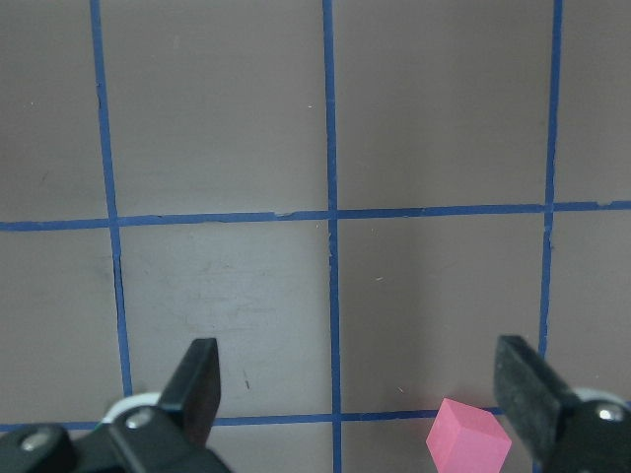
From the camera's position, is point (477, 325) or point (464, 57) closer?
point (464, 57)

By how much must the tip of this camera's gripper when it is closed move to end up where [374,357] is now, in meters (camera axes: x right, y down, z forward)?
(0.046, 0.100, 0.365)

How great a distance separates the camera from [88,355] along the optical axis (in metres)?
0.516

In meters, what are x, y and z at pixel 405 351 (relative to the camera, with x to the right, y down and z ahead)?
(0.094, 0.132, 0.524)

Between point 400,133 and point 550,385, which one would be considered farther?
point 400,133

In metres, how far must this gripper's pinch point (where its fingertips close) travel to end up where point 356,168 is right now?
0.354

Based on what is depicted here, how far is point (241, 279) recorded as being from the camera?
0.509m

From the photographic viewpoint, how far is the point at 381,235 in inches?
19.90

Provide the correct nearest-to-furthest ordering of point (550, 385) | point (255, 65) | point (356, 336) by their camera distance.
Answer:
point (550, 385)
point (255, 65)
point (356, 336)

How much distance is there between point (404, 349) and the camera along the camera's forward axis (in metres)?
0.524

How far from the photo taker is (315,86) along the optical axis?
1.583 feet

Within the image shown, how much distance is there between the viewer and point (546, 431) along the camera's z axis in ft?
0.357

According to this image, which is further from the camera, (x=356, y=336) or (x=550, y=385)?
(x=356, y=336)

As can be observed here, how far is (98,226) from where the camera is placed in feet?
1.630

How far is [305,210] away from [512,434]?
0.359 m

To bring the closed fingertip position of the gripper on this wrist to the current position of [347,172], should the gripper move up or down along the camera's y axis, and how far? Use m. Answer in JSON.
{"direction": "up", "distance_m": 0.106}

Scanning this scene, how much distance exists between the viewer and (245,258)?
0.506 meters

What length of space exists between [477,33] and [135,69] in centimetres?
35.7

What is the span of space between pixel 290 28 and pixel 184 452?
46.7 centimetres

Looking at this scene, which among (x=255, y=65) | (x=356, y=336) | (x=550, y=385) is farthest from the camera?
(x=356, y=336)

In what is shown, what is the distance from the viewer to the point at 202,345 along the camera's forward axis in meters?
0.137

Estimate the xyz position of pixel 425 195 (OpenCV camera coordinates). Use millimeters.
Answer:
(111, -43, 501)

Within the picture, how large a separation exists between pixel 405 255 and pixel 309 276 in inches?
4.30

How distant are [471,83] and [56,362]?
1.801ft

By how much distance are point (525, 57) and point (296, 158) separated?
26.3cm

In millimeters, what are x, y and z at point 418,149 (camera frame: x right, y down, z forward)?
(102, -92, 494)

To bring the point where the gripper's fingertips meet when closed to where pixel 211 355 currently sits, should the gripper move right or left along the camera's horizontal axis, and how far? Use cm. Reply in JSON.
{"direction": "left", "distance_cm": 4.4}
